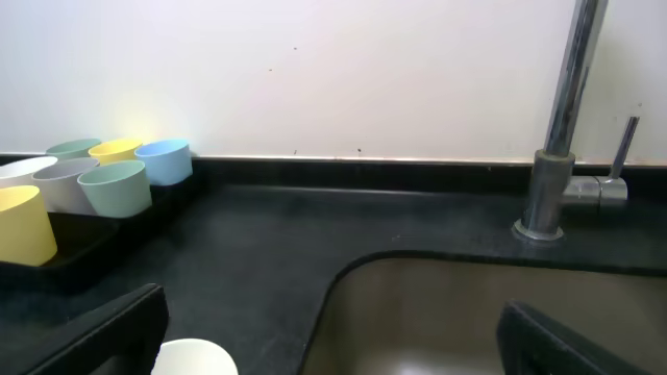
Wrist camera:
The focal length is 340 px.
Measured along the approach axis, the fingertips are short of the white cup at <196, 358> by 9.7 cm.
Your fingertips get to the faucet at <570, 84> if you move the hand 22.1 cm to the right, 1.3 cm up and 26.5 cm forward.
To be in line with the white cup at <196, 358>, the fingertips should slide 10.6 cm to the left.
In the tool frame, the up-or-down offset from the tool line to the white cup at <196, 358> is 16.1 cm down.
